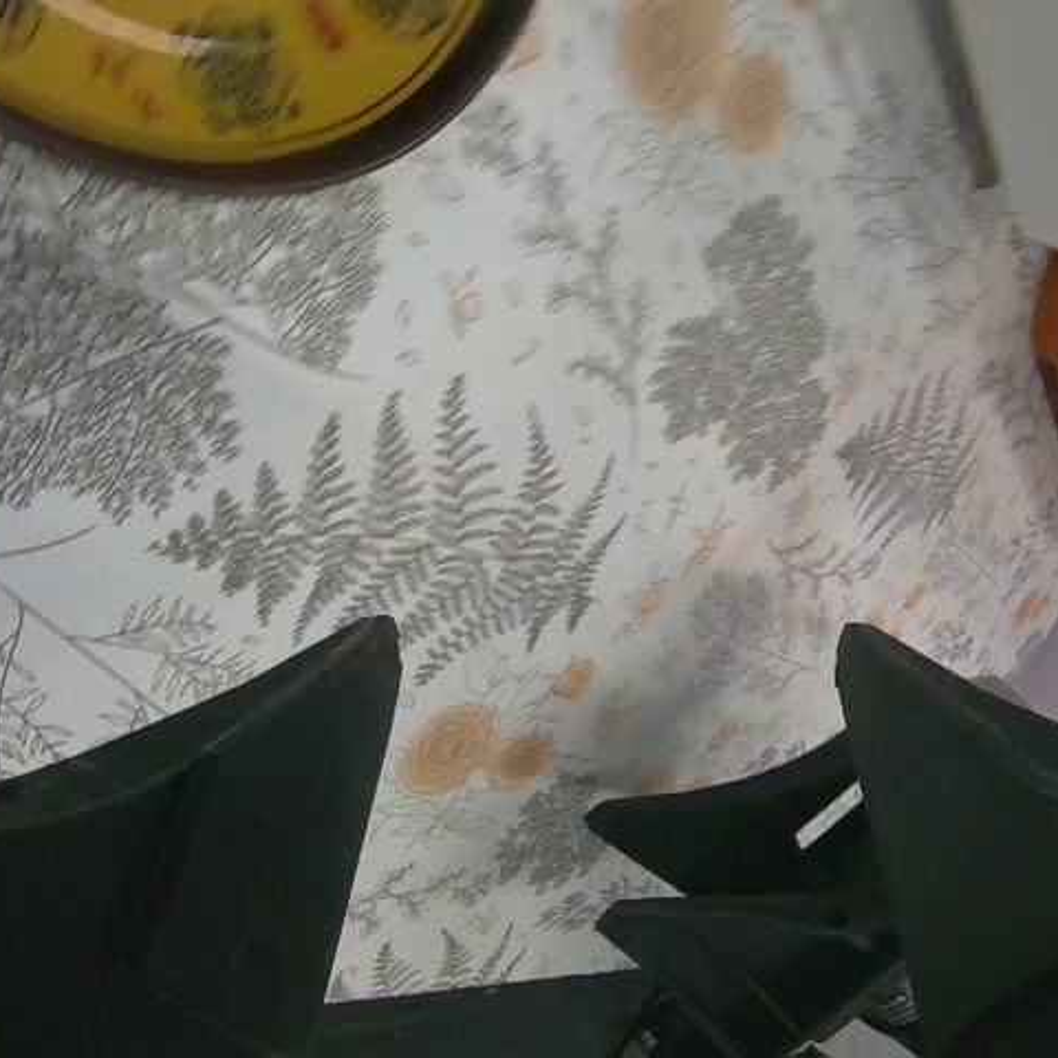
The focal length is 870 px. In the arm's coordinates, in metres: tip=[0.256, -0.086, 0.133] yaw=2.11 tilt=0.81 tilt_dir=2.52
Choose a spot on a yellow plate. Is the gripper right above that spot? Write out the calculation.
Yellow plate: at (192, 87)
Spot straight below the gripper: (310, 429)
Error right in the picture ~ -0.012 m
Error up in the picture ~ 0.079 m
Picture right, in the arm's axes = (cos(yaw), sin(yaw)) = (cos(2.11), sin(2.11)) = (-0.513, 0.858)
Picture up, in the arm's axes = (-sin(yaw), cos(yaw)) = (-0.858, -0.513)
Move = error right * picture right + error up * picture up = -0.012 * (-0.513, 0.858) + 0.079 * (-0.858, -0.513) = (-0.062, -0.051) m
Goal = tip + move = (0.256, -0.086) + (-0.062, -0.051) = (0.194, -0.137) m
Distance to move = sqrt((-0.062)**2 + (-0.051)**2) = 0.080 m
Lined up (within 0.02 m)? 0.080 >= 0.02, so no
